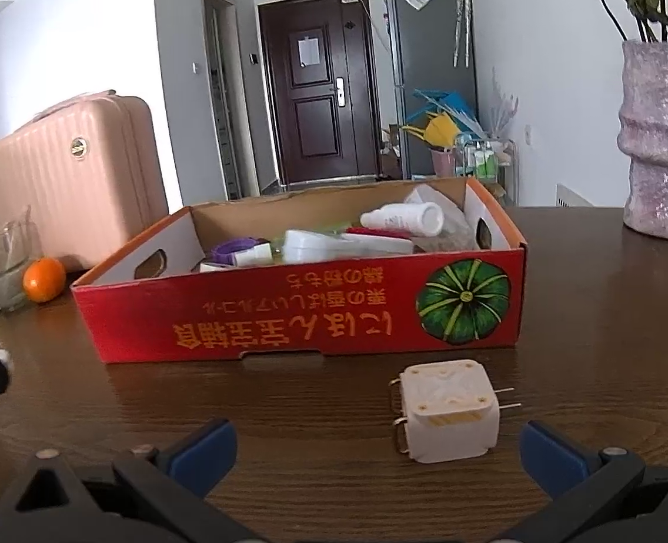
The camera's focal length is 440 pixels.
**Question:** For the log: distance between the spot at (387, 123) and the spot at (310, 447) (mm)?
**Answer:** 4659

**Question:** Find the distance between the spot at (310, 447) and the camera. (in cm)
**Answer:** 21.7

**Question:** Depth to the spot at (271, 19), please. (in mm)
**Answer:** 4207

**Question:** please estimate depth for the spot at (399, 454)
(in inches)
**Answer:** 8.0

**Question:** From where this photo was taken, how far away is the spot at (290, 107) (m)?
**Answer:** 4.600

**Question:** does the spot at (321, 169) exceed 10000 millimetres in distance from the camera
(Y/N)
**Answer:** N

